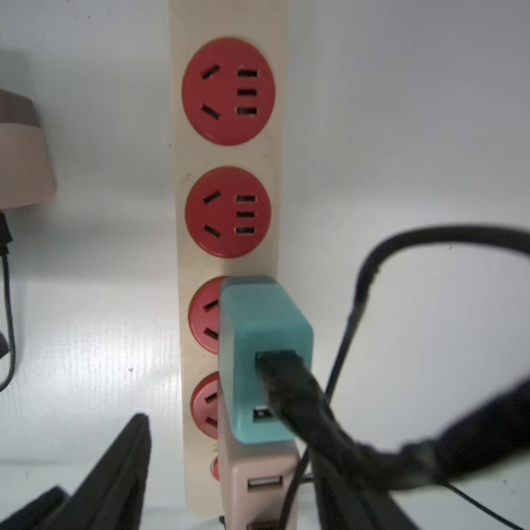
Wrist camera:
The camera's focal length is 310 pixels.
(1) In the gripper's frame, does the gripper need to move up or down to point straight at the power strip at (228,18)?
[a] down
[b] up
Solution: [b]
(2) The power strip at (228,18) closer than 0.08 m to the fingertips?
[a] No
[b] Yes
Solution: [a]
